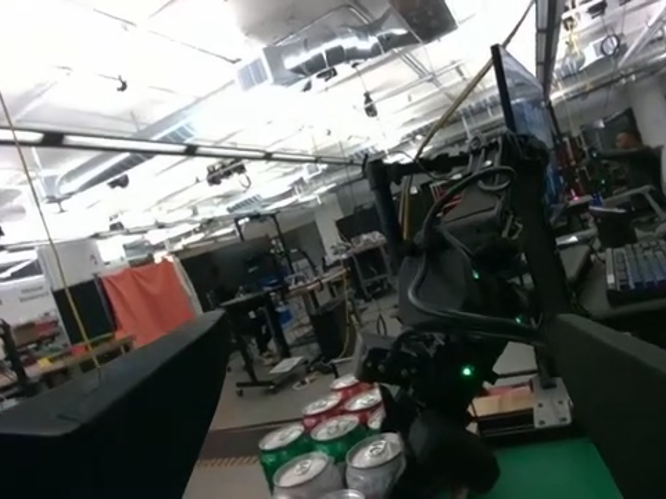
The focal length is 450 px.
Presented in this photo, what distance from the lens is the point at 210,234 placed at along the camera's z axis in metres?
5.678

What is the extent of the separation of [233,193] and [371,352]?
210.68 inches

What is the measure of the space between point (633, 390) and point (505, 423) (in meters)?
0.681

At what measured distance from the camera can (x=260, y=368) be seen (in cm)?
467.0

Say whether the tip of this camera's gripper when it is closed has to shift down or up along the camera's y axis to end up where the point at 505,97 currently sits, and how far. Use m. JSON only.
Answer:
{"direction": "up", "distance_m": 0.320}

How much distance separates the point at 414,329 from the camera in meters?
0.349

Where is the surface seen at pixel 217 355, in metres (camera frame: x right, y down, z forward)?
(-0.025, 0.023, 0.098)

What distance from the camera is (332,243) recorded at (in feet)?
18.467

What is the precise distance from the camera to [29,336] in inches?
192.74

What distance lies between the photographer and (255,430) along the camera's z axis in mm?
3401

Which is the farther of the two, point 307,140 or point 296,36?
point 307,140

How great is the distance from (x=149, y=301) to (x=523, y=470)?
542.2 centimetres

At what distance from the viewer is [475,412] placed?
29.21 inches

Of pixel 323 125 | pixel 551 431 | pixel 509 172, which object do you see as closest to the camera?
pixel 509 172

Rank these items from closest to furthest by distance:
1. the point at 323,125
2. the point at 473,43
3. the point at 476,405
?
the point at 476,405, the point at 473,43, the point at 323,125

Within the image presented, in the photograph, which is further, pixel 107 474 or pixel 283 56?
pixel 283 56

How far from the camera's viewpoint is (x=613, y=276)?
94.7 cm

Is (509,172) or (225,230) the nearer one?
(509,172)

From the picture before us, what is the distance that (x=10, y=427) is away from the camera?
2.19 inches

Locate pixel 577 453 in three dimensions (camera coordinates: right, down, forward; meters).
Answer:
(0.318, 0.266, 0.563)

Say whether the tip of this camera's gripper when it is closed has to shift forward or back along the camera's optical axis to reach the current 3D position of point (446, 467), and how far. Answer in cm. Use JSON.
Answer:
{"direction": "forward", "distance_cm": 19.1}

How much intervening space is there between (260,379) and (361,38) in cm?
324.7

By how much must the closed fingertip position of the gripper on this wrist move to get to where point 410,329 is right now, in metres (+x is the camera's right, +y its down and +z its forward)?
(0.046, 0.043, 0.243)

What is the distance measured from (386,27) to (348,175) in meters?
2.043

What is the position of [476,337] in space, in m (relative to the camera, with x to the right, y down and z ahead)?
(0.115, 0.071, 0.355)

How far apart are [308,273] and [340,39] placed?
2520 millimetres

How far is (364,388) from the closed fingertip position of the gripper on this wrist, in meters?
0.532
